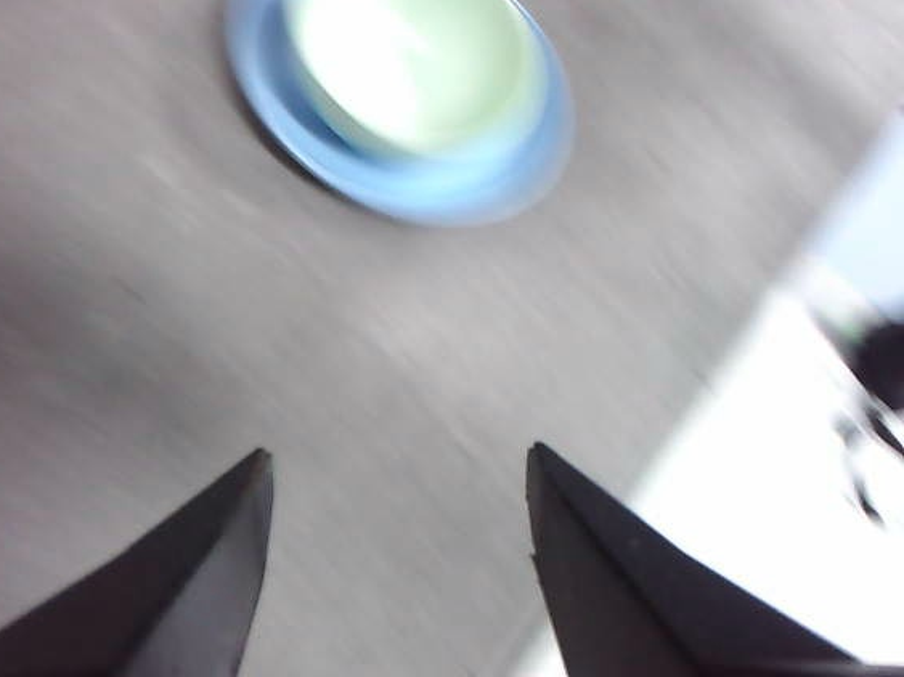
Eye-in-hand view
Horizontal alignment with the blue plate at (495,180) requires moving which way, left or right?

Right

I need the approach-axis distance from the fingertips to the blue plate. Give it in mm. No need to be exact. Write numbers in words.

Three hundred twenty-seven millimetres

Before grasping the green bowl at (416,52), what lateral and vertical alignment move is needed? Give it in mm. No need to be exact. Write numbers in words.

Eight millimetres to the right; fifty-three millimetres up

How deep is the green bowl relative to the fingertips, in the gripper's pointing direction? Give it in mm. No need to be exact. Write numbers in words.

Three hundred seventy-six millimetres

